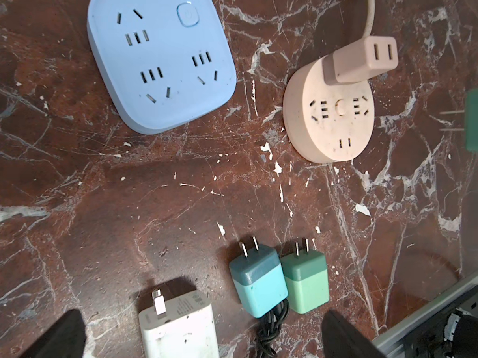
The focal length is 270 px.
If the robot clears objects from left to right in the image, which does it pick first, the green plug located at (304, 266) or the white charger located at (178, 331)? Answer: the white charger
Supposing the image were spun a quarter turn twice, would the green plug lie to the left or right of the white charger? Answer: left
